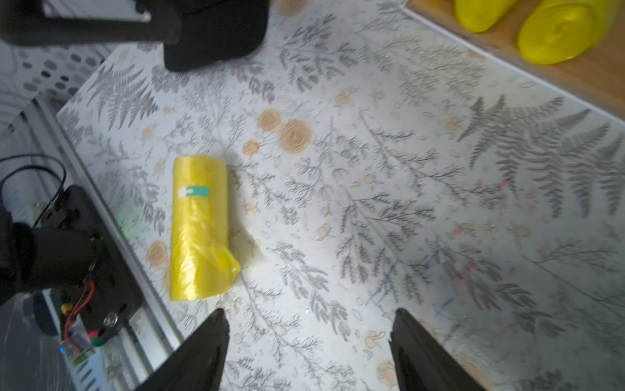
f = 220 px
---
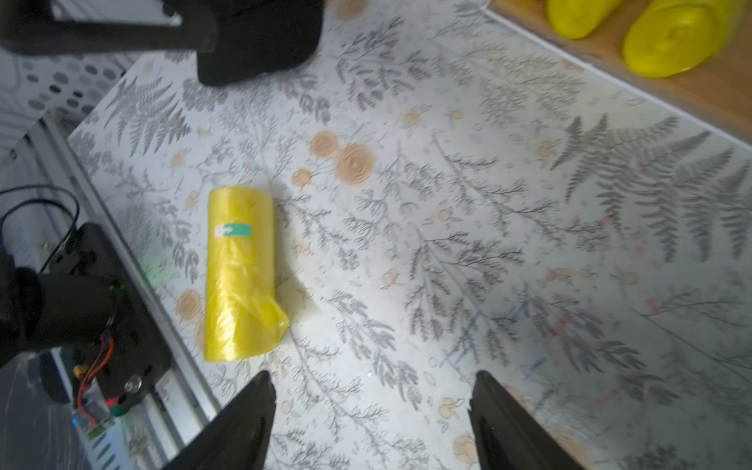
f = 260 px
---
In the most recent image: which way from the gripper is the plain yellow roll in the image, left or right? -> Right.
